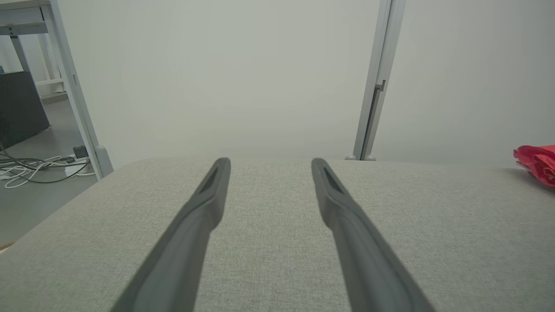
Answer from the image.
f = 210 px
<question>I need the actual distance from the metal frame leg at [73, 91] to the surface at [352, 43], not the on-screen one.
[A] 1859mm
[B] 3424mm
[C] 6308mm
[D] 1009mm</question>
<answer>[D] 1009mm</answer>
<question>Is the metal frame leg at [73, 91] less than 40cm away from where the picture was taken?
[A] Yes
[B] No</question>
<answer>[B] No</answer>
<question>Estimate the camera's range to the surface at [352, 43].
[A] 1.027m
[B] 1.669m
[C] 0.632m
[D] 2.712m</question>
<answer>[C] 0.632m</answer>
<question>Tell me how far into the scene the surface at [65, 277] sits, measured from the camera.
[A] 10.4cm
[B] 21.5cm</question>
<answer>[B] 21.5cm</answer>
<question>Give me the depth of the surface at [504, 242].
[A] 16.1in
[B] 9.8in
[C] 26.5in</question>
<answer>[B] 9.8in</answer>
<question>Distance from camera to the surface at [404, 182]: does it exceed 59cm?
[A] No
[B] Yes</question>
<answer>[A] No</answer>
